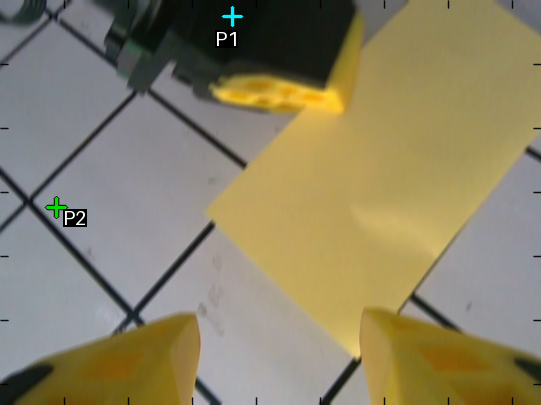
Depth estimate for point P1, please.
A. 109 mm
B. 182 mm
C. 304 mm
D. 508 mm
A.
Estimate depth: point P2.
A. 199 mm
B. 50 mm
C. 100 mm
A.
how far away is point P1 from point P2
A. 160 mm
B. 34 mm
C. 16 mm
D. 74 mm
A.
